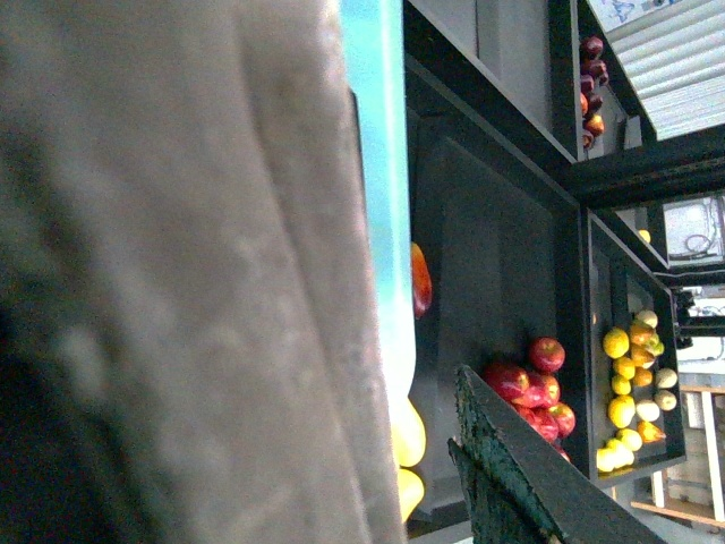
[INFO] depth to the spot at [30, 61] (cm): 5.6
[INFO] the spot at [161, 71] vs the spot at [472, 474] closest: spot at [161, 71]
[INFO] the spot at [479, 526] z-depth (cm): 8.0
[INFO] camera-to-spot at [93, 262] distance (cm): 5.8
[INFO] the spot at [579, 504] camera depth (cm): 6.2
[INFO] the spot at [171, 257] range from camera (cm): 6.2
